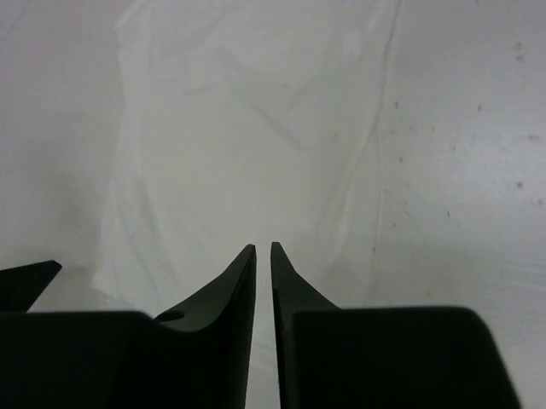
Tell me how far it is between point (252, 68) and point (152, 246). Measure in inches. 8.2 inches
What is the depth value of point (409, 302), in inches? 9.3 inches
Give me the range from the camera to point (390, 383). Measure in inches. 1.2 inches
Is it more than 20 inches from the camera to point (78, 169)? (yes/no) no
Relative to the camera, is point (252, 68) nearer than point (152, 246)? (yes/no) yes
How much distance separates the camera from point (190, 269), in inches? 13.0 inches
